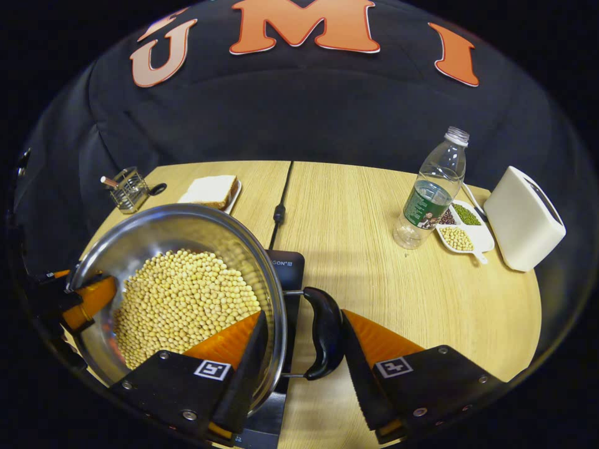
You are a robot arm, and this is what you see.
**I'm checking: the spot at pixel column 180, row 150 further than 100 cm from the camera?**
no

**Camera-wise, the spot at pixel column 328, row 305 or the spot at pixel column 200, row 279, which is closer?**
the spot at pixel column 328, row 305

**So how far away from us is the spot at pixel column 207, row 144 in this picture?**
47.2 cm

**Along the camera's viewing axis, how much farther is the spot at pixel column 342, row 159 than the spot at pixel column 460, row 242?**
21.5 cm

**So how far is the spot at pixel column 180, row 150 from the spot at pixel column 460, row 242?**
72.3 cm

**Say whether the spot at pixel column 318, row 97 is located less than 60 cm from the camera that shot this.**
yes

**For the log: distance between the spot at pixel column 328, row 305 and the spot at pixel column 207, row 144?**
54.4 cm

